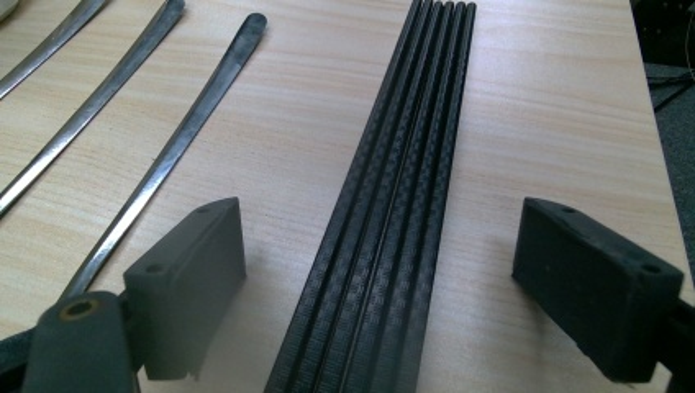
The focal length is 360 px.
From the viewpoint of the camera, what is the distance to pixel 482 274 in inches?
4.05

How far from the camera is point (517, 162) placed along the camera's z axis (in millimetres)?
122

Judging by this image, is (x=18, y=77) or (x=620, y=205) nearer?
(x=620, y=205)

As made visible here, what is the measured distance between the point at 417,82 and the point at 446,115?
0.060ft

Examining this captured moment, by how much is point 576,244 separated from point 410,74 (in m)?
0.092

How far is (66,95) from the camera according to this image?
0.455 ft

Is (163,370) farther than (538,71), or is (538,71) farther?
(538,71)

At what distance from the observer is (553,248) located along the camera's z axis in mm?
77

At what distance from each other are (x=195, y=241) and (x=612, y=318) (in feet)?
0.254

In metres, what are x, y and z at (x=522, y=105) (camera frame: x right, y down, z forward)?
(0.066, -0.034, 0.134)

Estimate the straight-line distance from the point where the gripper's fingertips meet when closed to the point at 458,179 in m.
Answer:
0.031

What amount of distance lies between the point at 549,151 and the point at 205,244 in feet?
0.379

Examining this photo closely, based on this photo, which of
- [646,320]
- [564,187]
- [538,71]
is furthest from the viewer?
[538,71]

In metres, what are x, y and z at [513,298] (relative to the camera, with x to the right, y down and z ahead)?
(0.047, 0.029, 0.099)

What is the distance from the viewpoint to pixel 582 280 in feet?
0.228

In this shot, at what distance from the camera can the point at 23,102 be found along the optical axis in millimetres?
137

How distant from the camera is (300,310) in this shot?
97 millimetres

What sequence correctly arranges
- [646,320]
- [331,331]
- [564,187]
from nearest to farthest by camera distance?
[646,320] → [331,331] → [564,187]

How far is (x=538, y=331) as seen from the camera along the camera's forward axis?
0.095 metres

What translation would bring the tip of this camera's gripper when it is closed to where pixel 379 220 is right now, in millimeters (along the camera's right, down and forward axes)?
(1, 1, -4)

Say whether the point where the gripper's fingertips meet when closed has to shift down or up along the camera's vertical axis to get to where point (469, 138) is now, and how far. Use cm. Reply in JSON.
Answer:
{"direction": "up", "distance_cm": 2.7}

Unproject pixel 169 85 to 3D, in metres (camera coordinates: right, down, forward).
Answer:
(-0.070, -0.044, 0.141)

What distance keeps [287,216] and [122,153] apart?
0.216ft

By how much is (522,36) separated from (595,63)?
31mm

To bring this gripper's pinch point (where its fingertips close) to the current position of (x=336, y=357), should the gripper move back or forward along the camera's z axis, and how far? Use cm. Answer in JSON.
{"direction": "back", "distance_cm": 2.2}

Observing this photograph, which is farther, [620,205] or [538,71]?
[538,71]

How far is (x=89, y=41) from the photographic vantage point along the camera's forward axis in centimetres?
15.4
